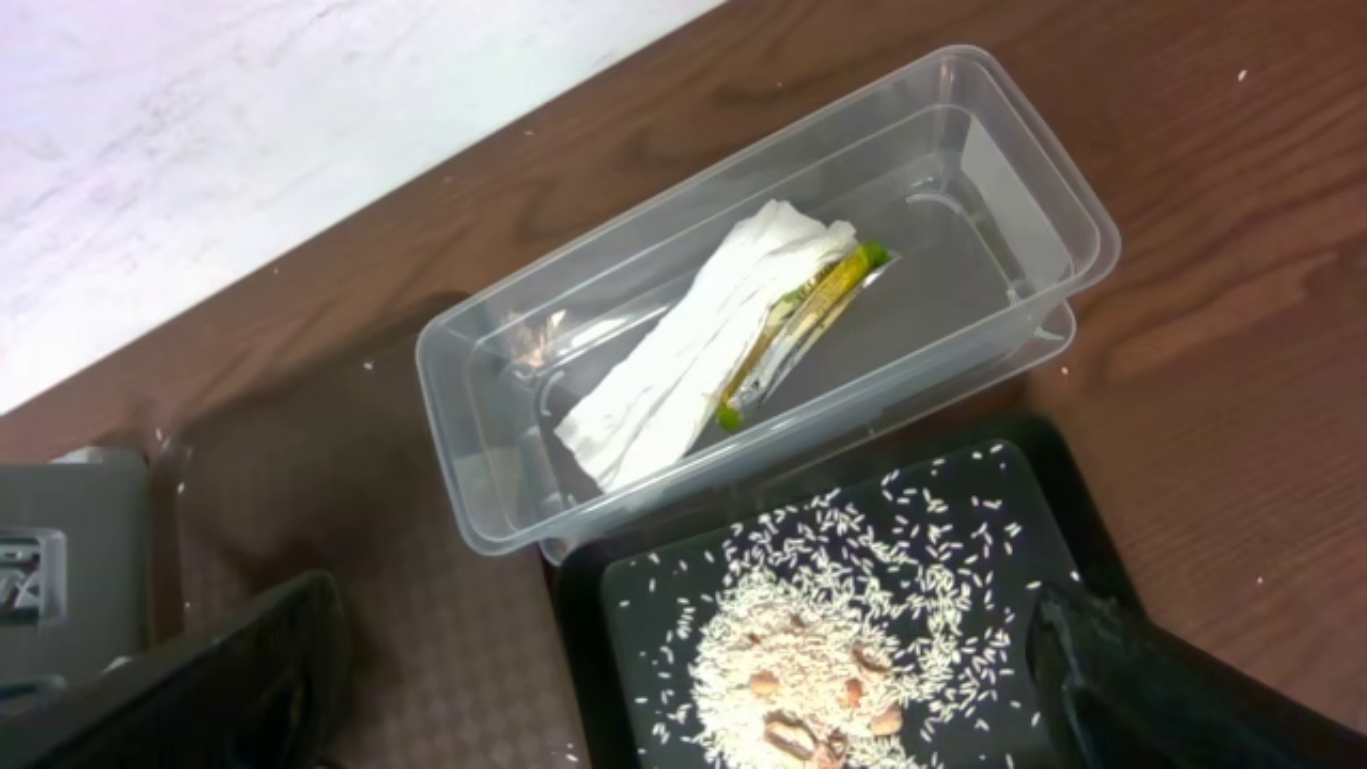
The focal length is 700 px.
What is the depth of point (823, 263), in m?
0.382
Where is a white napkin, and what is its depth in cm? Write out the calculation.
Location: (629, 430)
Endpoints: (589, 475), (815, 221)
Span in pixels = √((815 − 589)² + (475 − 221)²) = 340 px
True span ≈ 19.6 cm
Depth = focal length × true span / span in pixels = 700 × 19.6 / 340 = 40.4 cm
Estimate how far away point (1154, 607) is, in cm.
32.8
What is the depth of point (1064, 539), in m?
0.344
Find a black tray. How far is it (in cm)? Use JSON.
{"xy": [1028, 473], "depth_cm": 35.6}
